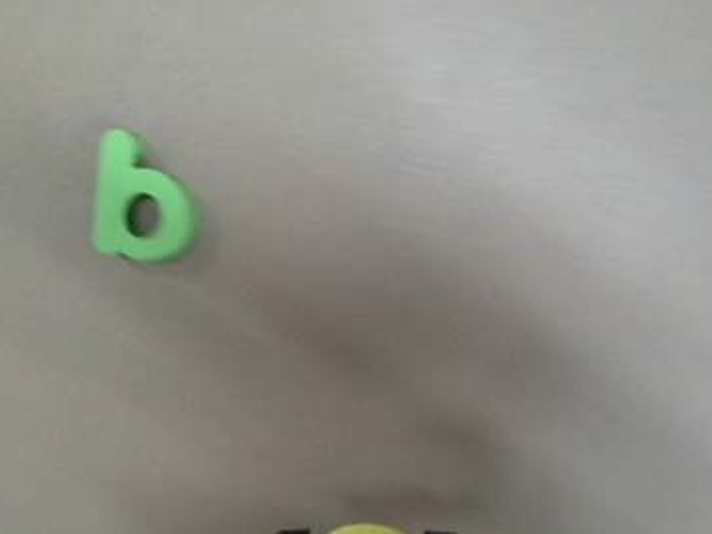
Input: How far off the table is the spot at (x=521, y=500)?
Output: 0.000 m
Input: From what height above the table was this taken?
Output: 0.204 m
